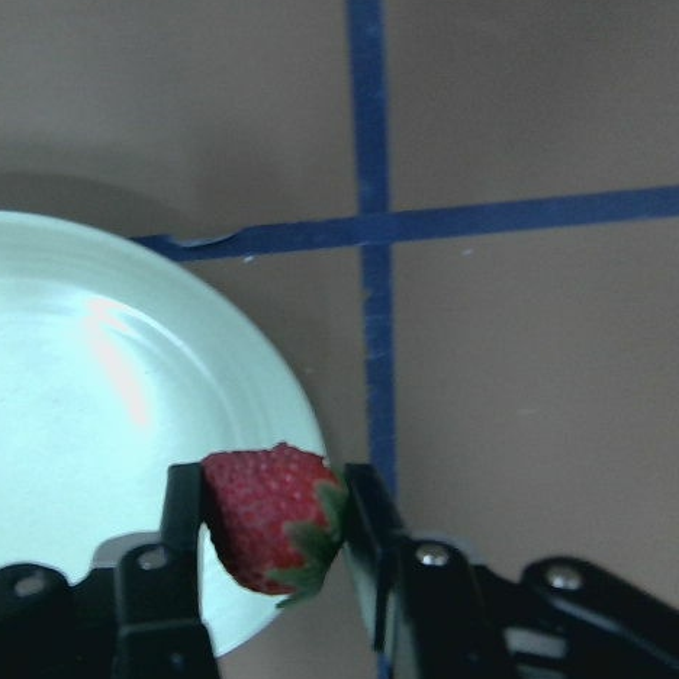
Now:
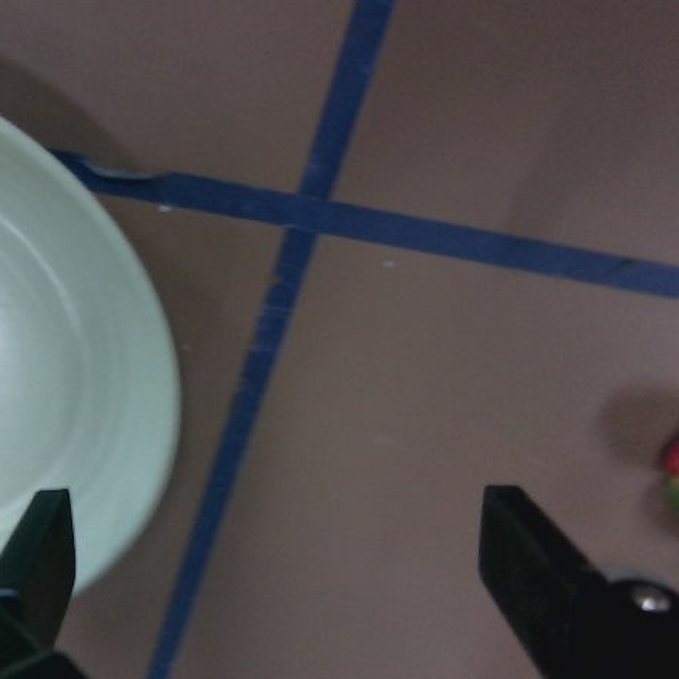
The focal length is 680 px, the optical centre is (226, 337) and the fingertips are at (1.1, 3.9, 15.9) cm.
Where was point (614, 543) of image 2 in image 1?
out of view
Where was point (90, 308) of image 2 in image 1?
[217, 358]
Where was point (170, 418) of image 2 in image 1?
[314, 435]
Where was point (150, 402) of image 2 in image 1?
[295, 426]
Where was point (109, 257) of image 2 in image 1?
[217, 314]
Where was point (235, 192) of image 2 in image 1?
[304, 228]
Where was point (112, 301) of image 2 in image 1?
[230, 348]
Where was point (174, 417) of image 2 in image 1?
[317, 433]
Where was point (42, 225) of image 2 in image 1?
[155, 301]
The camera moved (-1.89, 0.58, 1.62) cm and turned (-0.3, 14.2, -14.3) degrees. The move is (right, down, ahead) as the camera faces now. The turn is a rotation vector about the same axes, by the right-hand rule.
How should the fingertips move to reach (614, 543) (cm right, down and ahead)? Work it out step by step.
Same point in image 1: out of view, so can't triangulate
Depth by eye ≈ 26.1 cm
Right of the camera = (x - centre x) × depth / focal length = (614 - 226) × 26.1 / 680 = 14.9 cm
Down from the camera = (y - centre y) × depth / focal length = (543 - 337) × 26.1 / 680 = 7.9 cm
From the fingertips = (right, down, depth) - fingertips = (14.9, 7.9, 26.1) - (1.1, 3.9, 15.9) = (13.8, 4.0, 10.2) cm
Between the fingers? no
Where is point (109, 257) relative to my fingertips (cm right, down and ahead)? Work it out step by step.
Same point in image 1: (217, 314)
Lens distortion: small
Corrected for the turn = (217, 314) rotated by (0.3, -14.2, 14.3) degrees = (53, 287)
Disparity in x = 53 - 109 = -56 px
Pixels from centre = 53 - 226 = -173 px
Depth = (focal length × move right - pixels from centre × move ahead) / disparity = (680 × (-1.89) - (-173) × 1.62) / (-56) = (-1285.2 - (-280.26)) / (-56) = -1004.94 / (-56) = 17.9 cm
Right of the camera = (x - centre x) × depth / focal length = (109 - 226) × 17.9 / 680 = -3.1 cm
Down from the camera = (y - centre y) × depth / focal length = (257 - 337) × 17.9 / 680 = -2.1 cm
From the fingertips = (right, down, depth) - fingertips = (-3.1, -2.1, 17.9) - (1.1, 3.9, 15.9) = (-4.2, -6.0, 2.0) cm
Between the fingers? no
